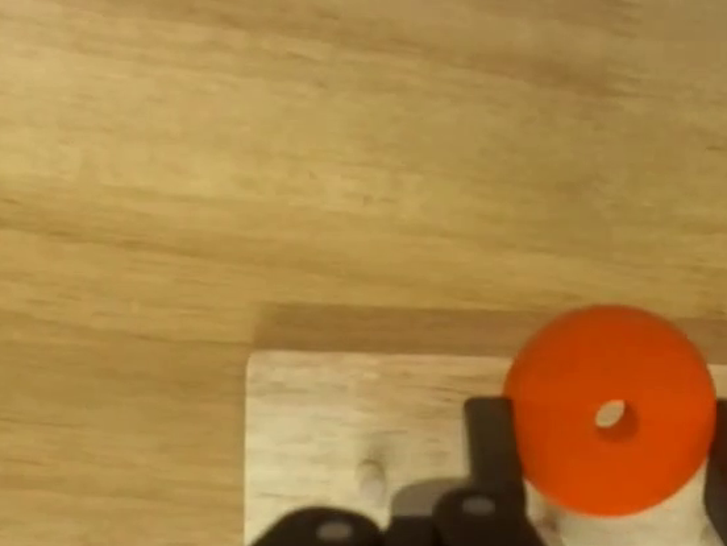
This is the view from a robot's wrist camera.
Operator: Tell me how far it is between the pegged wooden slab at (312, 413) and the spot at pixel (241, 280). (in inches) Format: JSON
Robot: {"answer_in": 1.3}
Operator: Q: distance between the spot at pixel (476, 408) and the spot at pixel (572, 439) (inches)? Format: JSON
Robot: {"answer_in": 0.7}
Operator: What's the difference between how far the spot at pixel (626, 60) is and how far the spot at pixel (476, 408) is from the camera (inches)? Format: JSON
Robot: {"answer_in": 2.3}
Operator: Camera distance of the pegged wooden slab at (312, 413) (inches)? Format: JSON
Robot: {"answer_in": 8.1}
